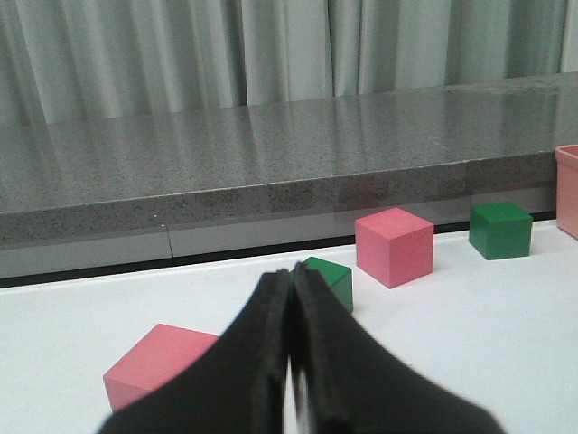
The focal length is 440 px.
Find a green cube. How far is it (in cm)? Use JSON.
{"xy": [500, 226], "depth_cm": 49.0}
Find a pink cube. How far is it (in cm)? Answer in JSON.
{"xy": [394, 239], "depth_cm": 45.3}
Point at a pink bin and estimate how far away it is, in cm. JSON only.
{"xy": [563, 212], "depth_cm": 54.7}
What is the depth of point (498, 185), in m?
0.557
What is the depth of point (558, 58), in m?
1.183
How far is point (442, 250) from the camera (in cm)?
53.8
